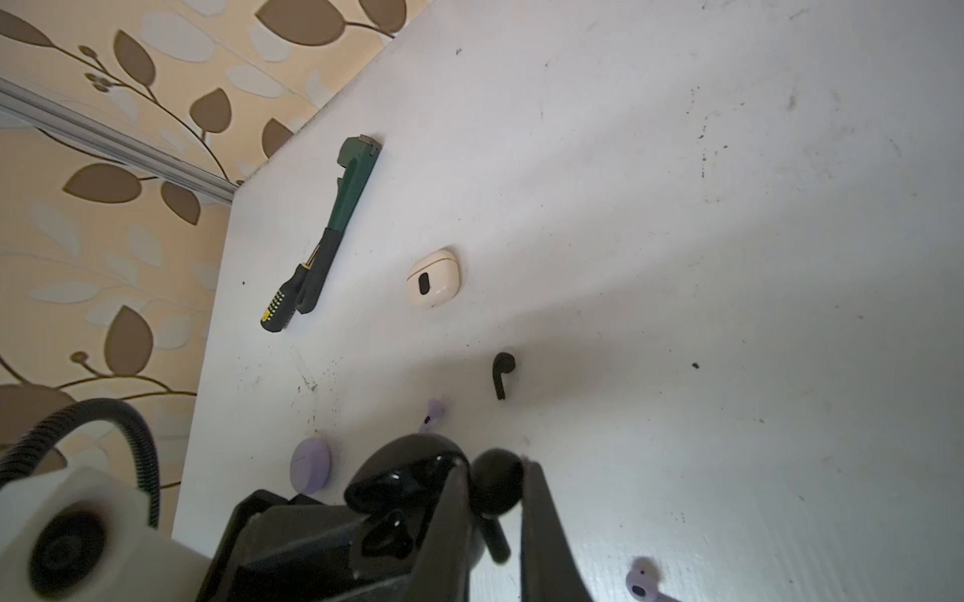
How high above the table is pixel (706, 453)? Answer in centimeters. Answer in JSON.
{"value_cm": 0.0}
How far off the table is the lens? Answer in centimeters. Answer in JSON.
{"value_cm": 22.7}
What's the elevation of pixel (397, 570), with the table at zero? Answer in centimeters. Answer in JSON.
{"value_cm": 13.1}
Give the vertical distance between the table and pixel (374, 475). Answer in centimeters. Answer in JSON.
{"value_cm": 13.5}
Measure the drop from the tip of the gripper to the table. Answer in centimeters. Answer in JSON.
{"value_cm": 13.9}
